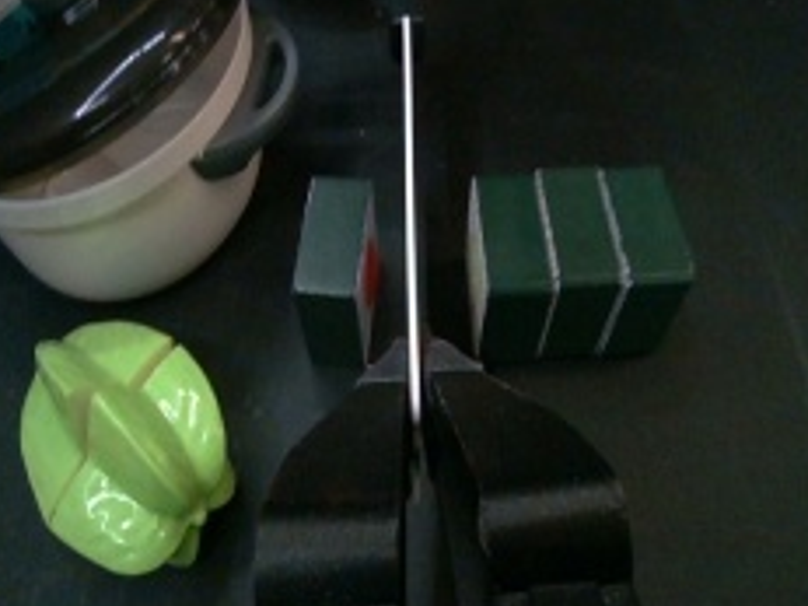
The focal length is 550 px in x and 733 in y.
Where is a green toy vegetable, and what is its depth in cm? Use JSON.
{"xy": [124, 436], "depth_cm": 15.7}
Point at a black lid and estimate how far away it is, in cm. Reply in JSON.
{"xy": [106, 33], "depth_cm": 17.0}
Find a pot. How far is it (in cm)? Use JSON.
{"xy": [138, 208], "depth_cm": 18.8}
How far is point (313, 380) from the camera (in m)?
0.209
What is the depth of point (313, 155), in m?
0.264
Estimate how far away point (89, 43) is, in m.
0.168
